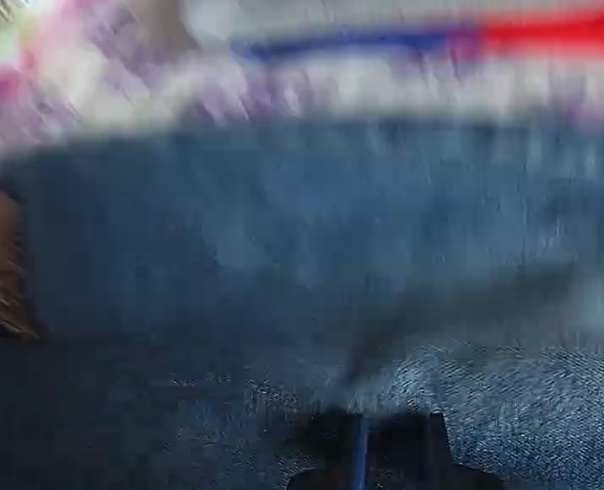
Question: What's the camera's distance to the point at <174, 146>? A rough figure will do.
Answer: About 16 cm

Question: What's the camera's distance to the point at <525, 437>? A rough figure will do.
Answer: About 10 cm

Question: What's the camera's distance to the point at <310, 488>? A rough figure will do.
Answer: About 8 cm

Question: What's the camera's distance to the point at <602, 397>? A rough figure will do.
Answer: About 10 cm

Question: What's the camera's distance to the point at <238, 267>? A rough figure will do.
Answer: About 15 cm

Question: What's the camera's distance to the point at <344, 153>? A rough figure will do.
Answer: About 15 cm

